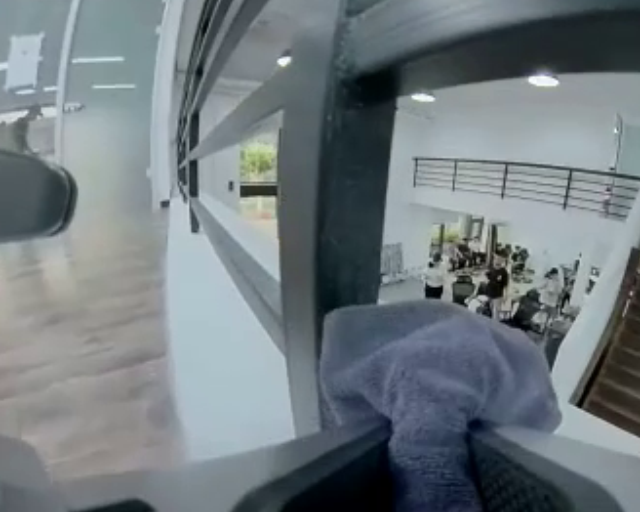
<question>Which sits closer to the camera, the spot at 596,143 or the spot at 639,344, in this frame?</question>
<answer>the spot at 639,344</answer>
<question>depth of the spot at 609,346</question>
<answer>2.44 metres</answer>
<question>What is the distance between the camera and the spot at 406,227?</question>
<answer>8.91 metres</answer>
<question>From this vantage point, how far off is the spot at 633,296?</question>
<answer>2.59 metres</answer>
